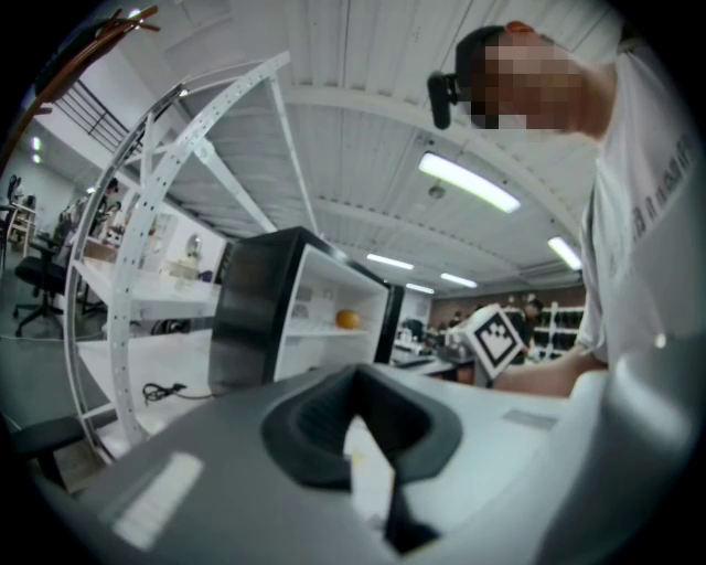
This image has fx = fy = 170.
what's the real distance the point at (382,423) to the point at (307,294) Answer: about 0.49 m
Distance of the point at (382,423) from the lens? Answer: about 0.08 m
distance from the point at (461,281) to the point at (366,259)? Answer: about 2.92 m
What's farther from the viewpoint: the point at (502,288) or the point at (307,294)? Answer: the point at (502,288)
Of the point at (395,244) and the point at (366,259), which is a longer way from the camera? Answer: the point at (366,259)
The point at (282,188): more than 2 m from the lens or not? Answer: no
I'd like the distance from the camera to the point at (461,281). Answer: about 4.44 m
